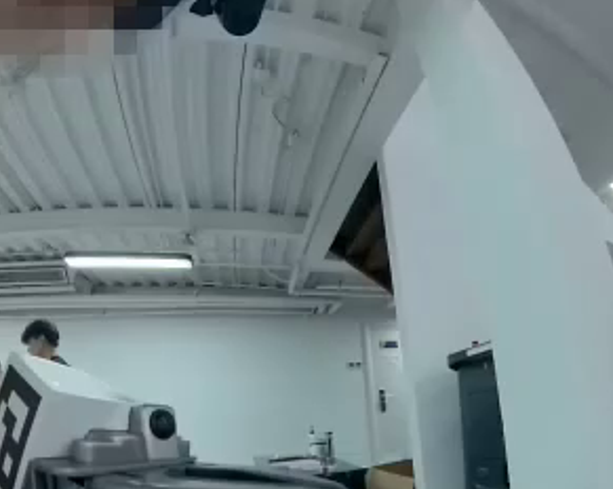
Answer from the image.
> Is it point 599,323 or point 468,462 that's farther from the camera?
point 468,462
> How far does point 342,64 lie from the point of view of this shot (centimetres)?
183
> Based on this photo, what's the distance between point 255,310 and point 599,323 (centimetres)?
393
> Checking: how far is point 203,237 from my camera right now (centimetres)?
333
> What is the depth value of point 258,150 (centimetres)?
243
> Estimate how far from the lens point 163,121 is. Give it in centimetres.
215
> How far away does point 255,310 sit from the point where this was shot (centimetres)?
409
